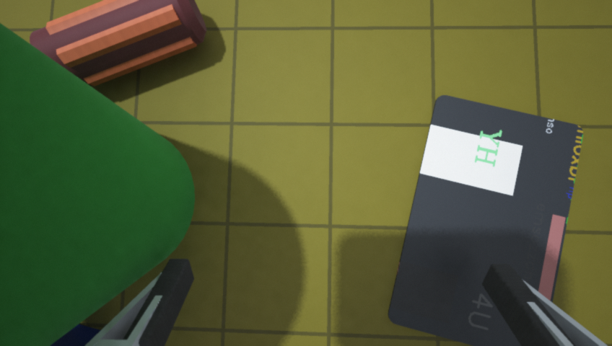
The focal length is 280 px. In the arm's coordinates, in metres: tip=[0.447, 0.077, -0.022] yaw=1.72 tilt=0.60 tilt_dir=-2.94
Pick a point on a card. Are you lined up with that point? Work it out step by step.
Card: at (483, 217)
Going straight down, the gripper lands at: (335, 260)
Offset right in the picture ~ 0.053 m
Offset up in the picture ~ 0.016 m
Picture right, in the arm's axes = (cos(yaw), sin(yaw)) = (cos(1.72), sin(1.72)) = (-0.149, 0.989)
Picture up, in the arm's axes = (-sin(yaw), cos(yaw)) = (-0.989, -0.149)
Move = offset right * picture right + offset up * picture up = 0.053 * (-0.149, 0.989) + 0.016 * (-0.989, -0.149) = (-0.024, 0.050) m
Goal = tip + move = (0.447, 0.077) + (-0.024, 0.050) = (0.423, 0.127) m
Length of the move = sqrt((-0.024)**2 + 0.050**2) = 0.055 m
Lined up (within 0.02 m)? 0.055 >= 0.02, so no
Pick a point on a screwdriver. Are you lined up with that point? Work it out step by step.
Screwdriver: at (120, 37)
Going straight down, the gripper lands at: (335, 260)
Offset right in the picture ~ -0.073 m
Offset up in the picture ~ 0.074 m
Picture right, in the arm's axes = (cos(yaw), sin(yaw)) = (cos(1.72), sin(1.72)) = (-0.149, 0.989)
Picture up, in the arm's axes = (-sin(yaw), cos(yaw)) = (-0.989, -0.149)
Move = offset right * picture right + offset up * picture up = -0.073 * (-0.149, 0.989) + 0.074 * (-0.989, -0.149) = (-0.062, -0.083) m
Goal = tip + move = (0.447, 0.077) + (-0.062, -0.083) = (0.385, -0.006) m
Length of the move = sqrt((-0.062)**2 + (-0.083)**2) = 0.104 m
Lined up (within 0.02 m)? 0.104 >= 0.02, so no
